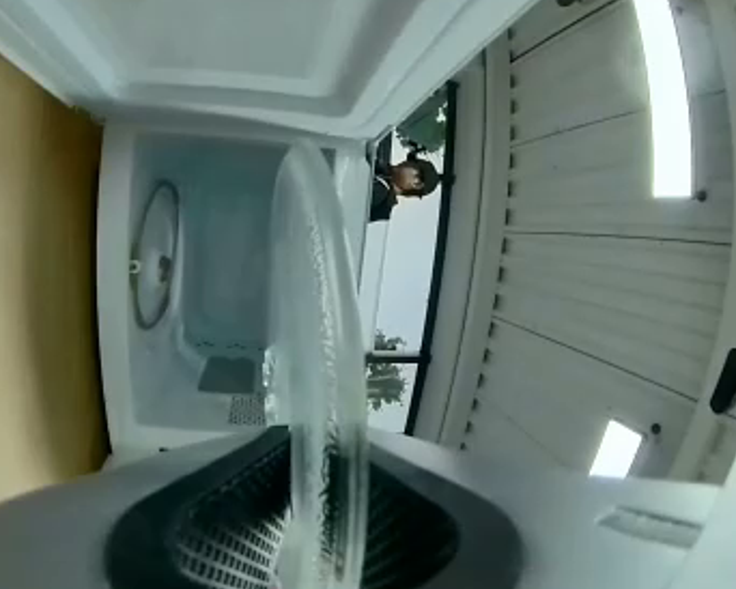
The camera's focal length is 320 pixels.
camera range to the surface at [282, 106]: 19.4 cm.
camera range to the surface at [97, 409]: 26.6 cm.
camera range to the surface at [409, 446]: 9.4 cm.
